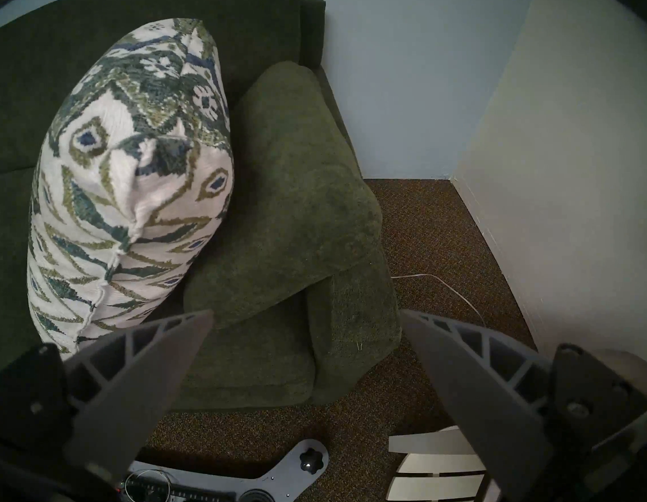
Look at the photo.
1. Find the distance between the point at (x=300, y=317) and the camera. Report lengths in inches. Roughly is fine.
It's roughly 18in from the lens.
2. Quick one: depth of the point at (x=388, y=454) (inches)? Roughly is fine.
Close to 31in.
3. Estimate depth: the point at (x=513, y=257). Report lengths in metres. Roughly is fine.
Maybe 1.17m.
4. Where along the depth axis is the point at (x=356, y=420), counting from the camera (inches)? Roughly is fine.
Its depth is about 33in.
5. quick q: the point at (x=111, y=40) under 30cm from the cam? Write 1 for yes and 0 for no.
0
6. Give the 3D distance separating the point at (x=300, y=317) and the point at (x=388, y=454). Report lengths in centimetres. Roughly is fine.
I get 64cm.
